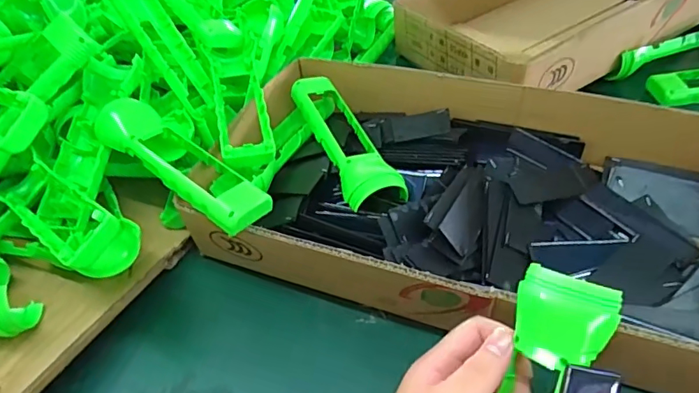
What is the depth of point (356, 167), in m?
0.421
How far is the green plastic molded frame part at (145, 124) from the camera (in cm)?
37.9
